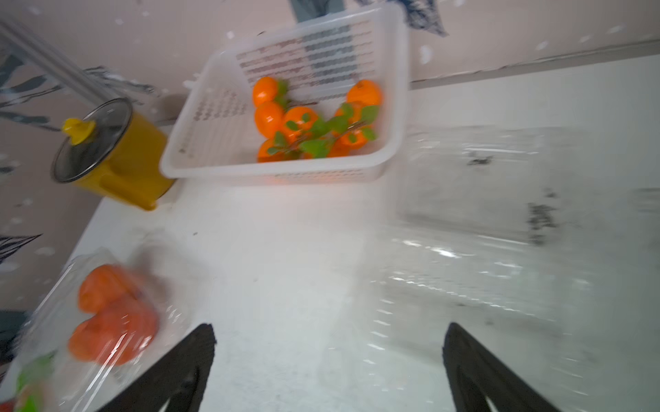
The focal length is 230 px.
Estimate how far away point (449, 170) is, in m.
0.32
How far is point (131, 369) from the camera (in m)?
0.34
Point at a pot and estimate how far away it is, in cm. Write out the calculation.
Pixel: (125, 168)
Endpoints: (105, 196), (133, 108)
Apparent span = sqrt((133 - 105)^2 + (196 - 108)^2) = 92 px
Real span: about 15.0 cm
Depth = focal length * real span / apparent span = 230 * 15.0 / 92 = 37.5 cm
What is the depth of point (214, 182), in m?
0.45
